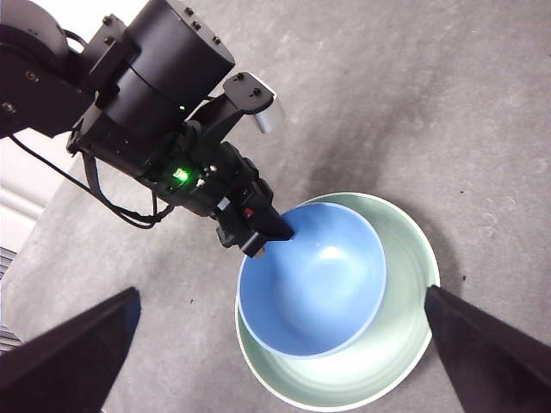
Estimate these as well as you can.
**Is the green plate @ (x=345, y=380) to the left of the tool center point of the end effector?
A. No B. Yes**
A

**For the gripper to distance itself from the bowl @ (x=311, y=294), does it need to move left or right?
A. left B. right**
A

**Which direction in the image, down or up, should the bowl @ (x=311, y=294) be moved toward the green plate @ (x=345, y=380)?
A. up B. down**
B

